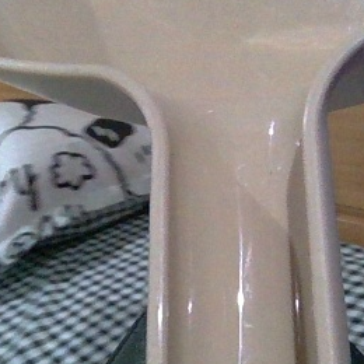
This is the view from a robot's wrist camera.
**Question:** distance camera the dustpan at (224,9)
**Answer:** 178 millimetres

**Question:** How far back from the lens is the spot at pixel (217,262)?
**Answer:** 94 millimetres

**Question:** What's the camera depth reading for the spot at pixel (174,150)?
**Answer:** 98 millimetres

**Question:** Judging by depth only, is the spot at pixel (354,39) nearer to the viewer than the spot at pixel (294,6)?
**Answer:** yes

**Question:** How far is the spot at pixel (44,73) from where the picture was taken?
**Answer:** 106 millimetres

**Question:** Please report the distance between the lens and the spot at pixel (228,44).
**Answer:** 171 millimetres

